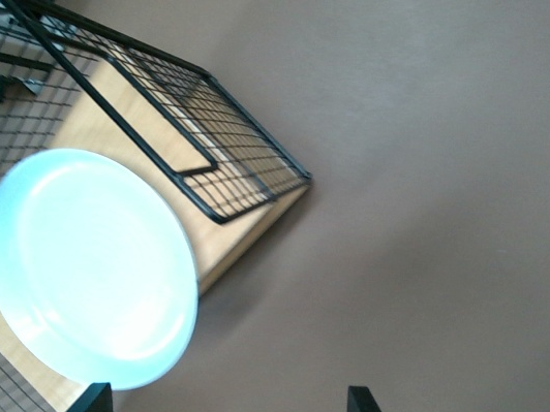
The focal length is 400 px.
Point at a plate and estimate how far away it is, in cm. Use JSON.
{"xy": [90, 265], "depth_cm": 31.7}
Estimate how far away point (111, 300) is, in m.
0.322
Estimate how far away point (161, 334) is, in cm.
31.5
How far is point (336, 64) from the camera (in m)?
0.381
